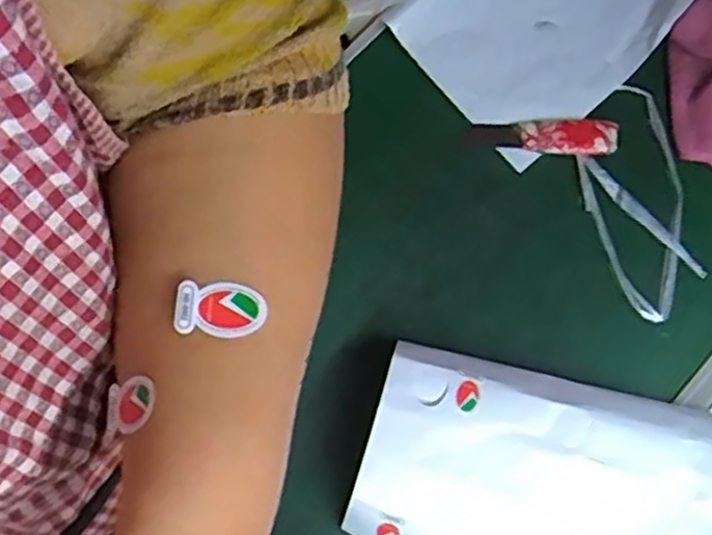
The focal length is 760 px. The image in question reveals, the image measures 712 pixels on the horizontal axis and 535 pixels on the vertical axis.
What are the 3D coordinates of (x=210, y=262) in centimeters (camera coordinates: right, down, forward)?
(-5.1, -0.2, 26.7)

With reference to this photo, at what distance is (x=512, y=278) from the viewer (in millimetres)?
533

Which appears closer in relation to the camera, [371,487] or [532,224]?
[371,487]

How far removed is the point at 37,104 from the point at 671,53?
0.48 m

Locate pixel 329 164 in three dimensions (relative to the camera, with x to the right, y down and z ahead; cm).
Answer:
(-1.0, -4.1, 30.2)

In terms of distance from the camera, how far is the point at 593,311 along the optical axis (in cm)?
52.2

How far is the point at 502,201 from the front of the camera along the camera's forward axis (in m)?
0.54

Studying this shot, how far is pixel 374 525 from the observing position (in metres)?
0.46

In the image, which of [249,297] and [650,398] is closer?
[249,297]

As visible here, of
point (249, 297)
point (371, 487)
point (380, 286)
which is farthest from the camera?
point (380, 286)

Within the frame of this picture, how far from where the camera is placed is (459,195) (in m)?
0.54

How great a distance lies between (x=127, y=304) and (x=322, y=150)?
0.307 ft

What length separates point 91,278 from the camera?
261 mm

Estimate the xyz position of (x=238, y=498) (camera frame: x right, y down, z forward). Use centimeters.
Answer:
(-3.7, 7.3, 24.1)

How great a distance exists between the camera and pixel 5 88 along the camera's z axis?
20.1 cm

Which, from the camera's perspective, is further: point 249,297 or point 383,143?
point 383,143

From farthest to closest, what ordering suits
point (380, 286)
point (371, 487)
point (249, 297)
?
point (380, 286) > point (371, 487) > point (249, 297)

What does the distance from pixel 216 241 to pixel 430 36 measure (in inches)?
13.58

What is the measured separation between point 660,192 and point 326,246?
13.05 inches

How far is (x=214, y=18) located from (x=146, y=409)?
0.13 m

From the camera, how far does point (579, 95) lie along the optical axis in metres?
0.56

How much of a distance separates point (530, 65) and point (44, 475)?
43.8 centimetres

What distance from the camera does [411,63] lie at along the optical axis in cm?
56.0
